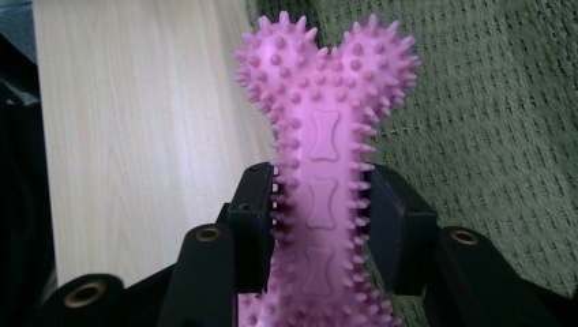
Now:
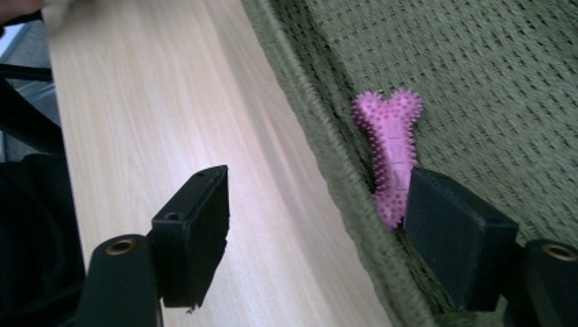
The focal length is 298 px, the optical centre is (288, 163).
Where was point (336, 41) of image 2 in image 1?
hidden
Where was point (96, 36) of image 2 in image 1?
out of view
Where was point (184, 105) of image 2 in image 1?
[173, 103]
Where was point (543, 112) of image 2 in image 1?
[516, 193]
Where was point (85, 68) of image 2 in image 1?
[71, 33]
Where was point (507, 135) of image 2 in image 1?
[478, 209]
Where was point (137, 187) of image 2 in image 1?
[114, 179]
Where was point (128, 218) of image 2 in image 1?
[102, 209]
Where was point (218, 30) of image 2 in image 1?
[221, 24]
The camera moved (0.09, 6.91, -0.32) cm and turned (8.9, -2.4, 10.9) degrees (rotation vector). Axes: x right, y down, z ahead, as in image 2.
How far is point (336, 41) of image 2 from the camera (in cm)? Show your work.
In image 1: hidden, so can't triangulate
Depth ≈ 29.9 cm
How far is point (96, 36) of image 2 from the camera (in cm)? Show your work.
In image 1: out of view, so can't triangulate
Depth ≈ 36.5 cm
